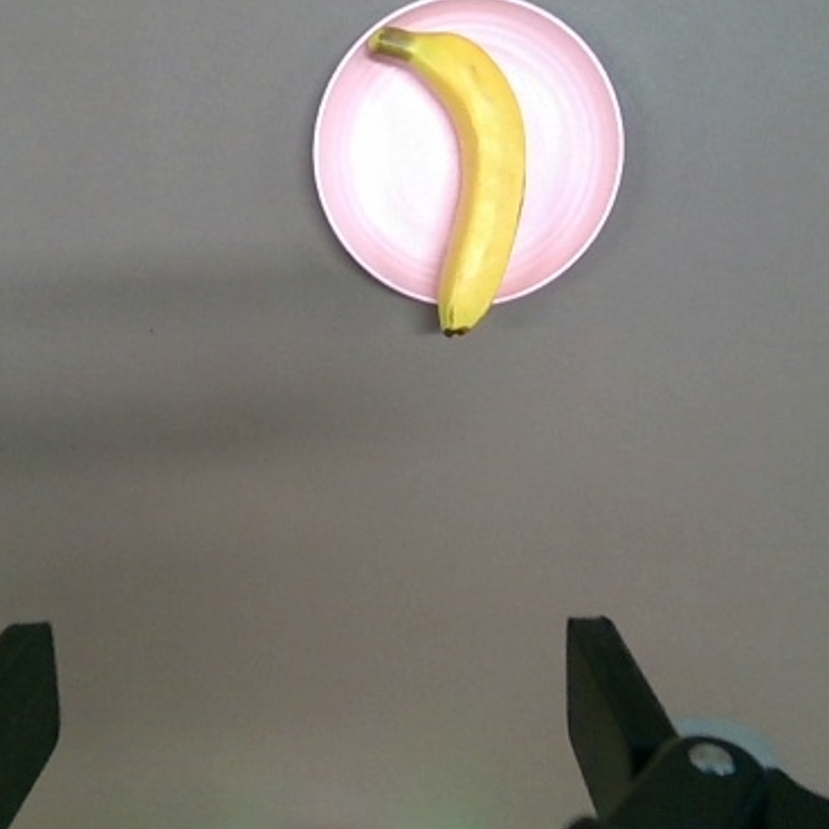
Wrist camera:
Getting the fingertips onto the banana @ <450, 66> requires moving 6.4 centimeters to the right, 17.0 centimeters up and 38.8 centimeters forward.
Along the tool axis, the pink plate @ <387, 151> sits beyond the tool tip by 42.2 centimeters.
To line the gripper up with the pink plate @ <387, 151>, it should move 2.7 centimeters to the right and 12.1 centimeters up.
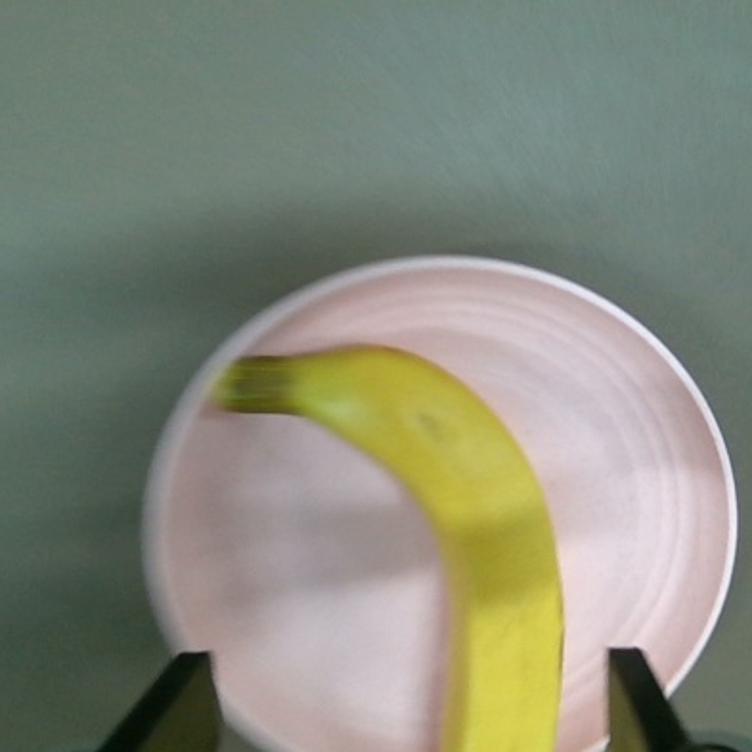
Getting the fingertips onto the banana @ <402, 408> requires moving 0.6 centimeters to the left, 5.0 centimeters up and 6.9 centimeters forward.
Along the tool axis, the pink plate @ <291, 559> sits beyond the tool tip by 10.5 centimeters.
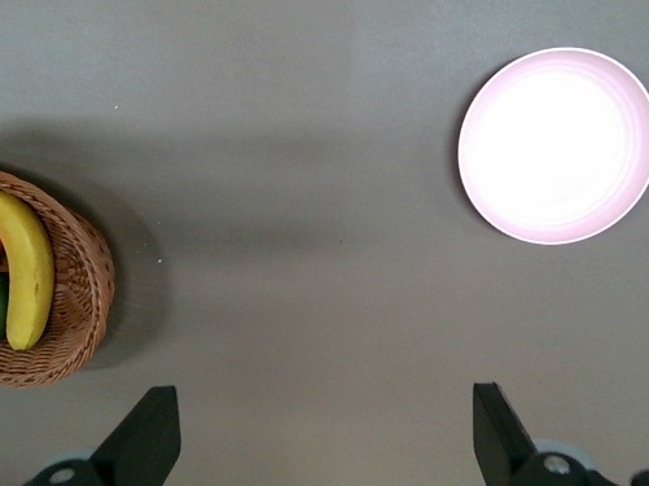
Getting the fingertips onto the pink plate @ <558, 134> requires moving 21.9 centimeters to the right, 9.7 centimeters up and 36.0 centimeters forward.
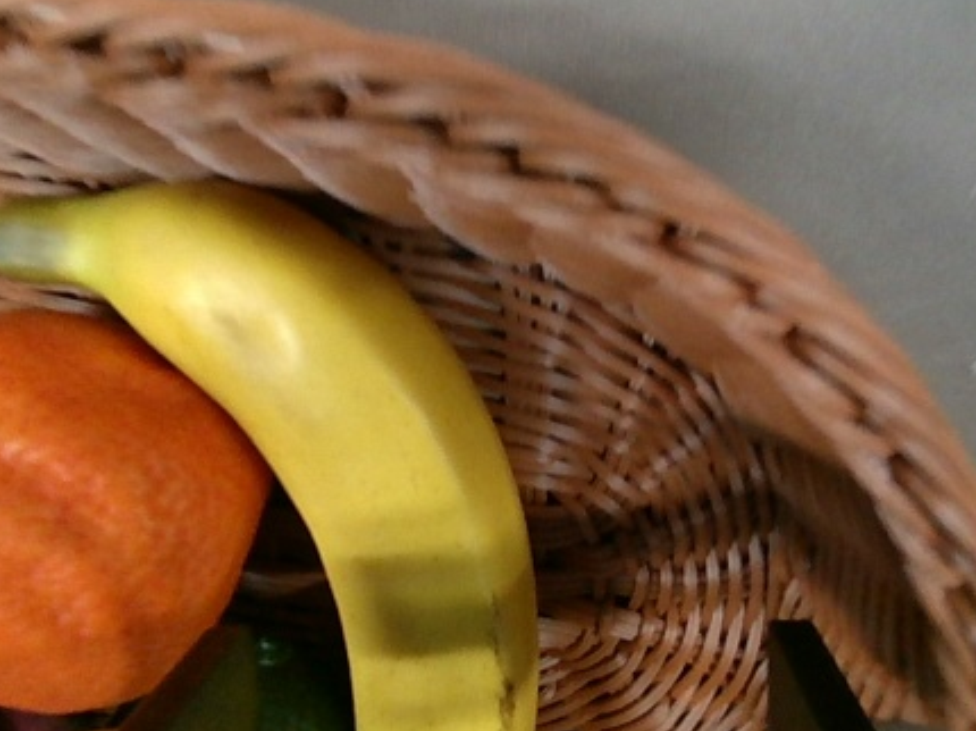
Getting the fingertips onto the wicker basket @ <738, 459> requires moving 4.7 centimeters to the right, 2.7 centimeters up and 2.6 centimeters forward.
